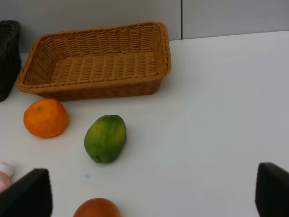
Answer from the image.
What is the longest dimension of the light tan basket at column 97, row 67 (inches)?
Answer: 11.7 in
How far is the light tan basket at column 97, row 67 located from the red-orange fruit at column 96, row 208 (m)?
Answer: 0.365 m
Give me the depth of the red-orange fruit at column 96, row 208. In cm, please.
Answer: 34.9 cm
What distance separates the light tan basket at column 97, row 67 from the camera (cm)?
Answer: 63.6 cm
